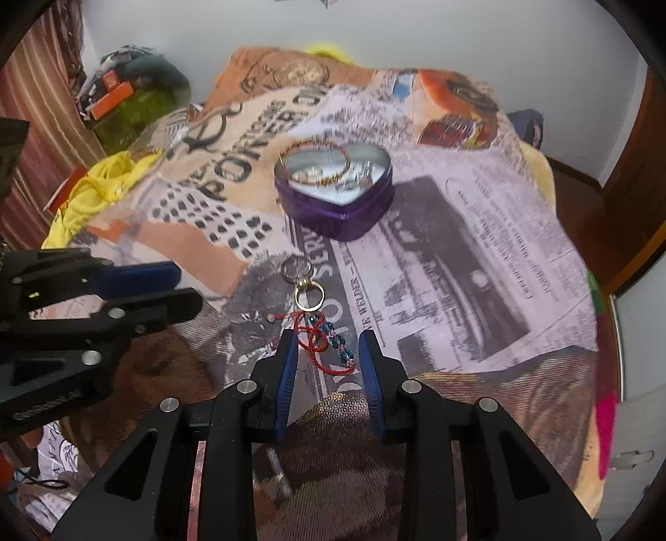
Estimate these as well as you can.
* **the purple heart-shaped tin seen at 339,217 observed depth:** 17.0 cm
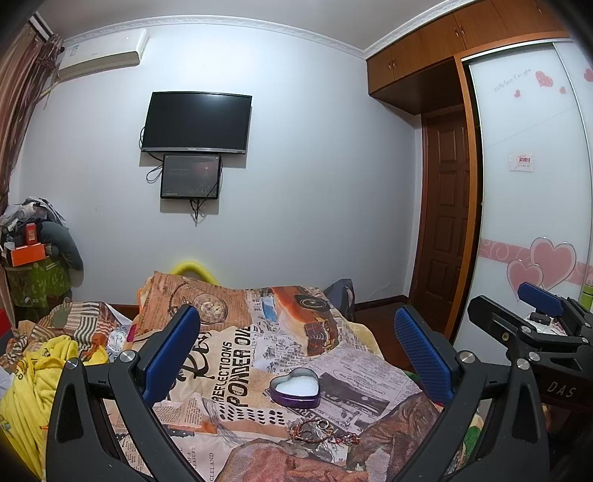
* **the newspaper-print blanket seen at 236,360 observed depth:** 47.7 cm
